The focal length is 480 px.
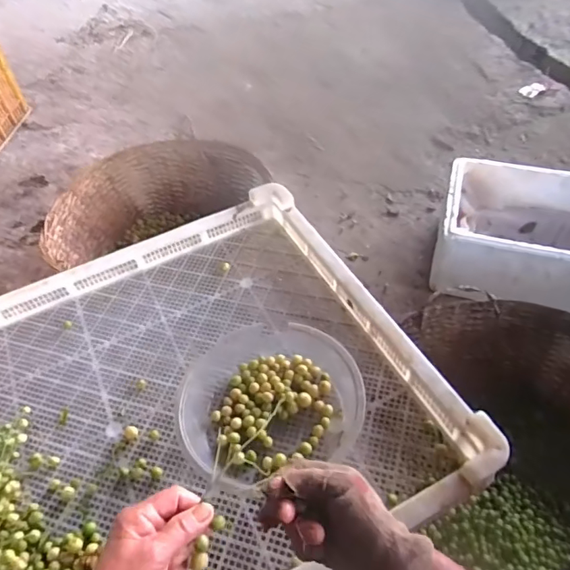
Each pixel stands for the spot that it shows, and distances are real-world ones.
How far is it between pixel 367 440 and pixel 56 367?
0.52 metres

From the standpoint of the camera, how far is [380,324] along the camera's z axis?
738 mm

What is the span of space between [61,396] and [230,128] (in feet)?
5.79

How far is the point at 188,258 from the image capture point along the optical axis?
3.089 feet

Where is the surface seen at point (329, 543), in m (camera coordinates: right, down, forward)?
(0.038, 0.219, 0.409)

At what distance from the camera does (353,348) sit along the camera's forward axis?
75.6cm

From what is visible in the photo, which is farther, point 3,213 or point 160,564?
point 3,213

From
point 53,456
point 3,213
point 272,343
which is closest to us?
point 53,456

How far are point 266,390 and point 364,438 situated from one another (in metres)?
0.15

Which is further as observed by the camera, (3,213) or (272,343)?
(3,213)

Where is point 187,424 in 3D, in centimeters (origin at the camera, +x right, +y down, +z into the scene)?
(-13.1, 18.8, 64.9)

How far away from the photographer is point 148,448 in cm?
67.4

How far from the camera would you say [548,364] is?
3.805 feet

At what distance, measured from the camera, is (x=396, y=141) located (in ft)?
6.88

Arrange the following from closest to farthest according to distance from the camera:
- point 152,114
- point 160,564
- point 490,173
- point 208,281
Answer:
point 160,564
point 208,281
point 490,173
point 152,114

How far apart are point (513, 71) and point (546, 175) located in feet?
3.98

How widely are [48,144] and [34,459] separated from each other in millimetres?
1900

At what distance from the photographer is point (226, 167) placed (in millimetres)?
1471

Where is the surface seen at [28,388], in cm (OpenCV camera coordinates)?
(-41.2, 16.7, 77.6)

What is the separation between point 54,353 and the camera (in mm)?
819

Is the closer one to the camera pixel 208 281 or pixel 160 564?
pixel 160 564

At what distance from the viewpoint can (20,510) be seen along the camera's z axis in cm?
62.2

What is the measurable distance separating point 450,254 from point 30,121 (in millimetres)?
2237
